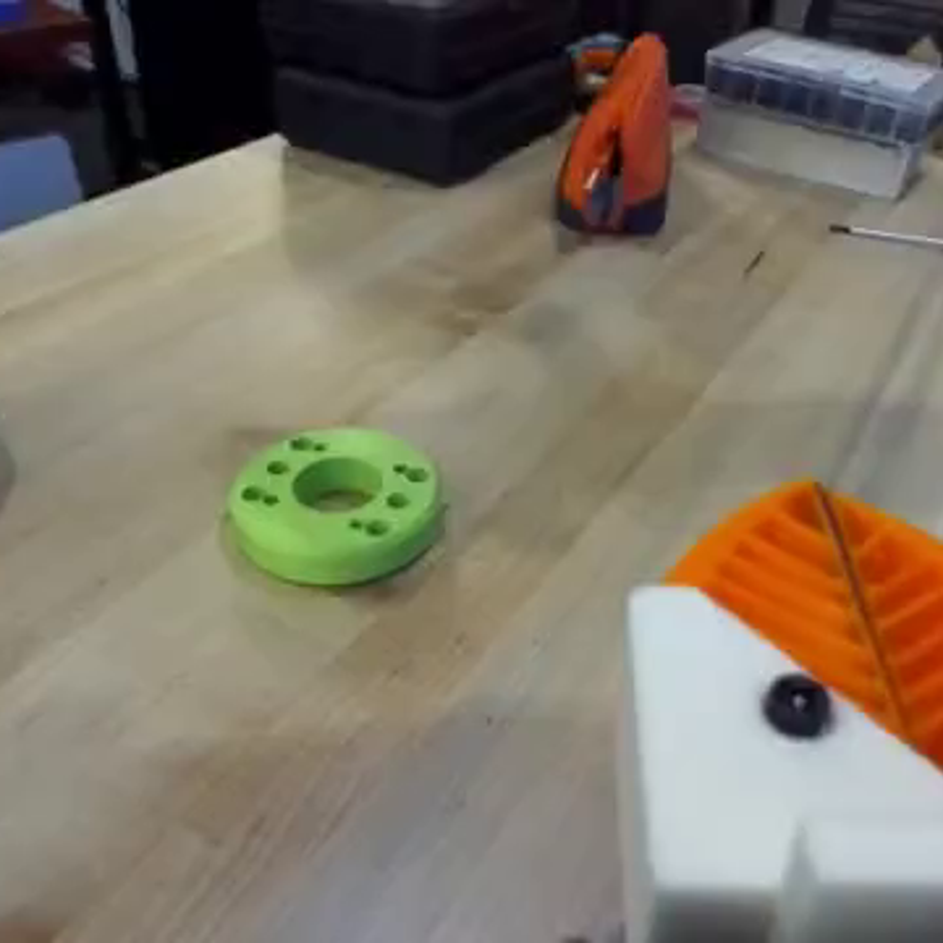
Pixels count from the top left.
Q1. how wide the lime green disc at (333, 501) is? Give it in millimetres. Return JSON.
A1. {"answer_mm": 87}

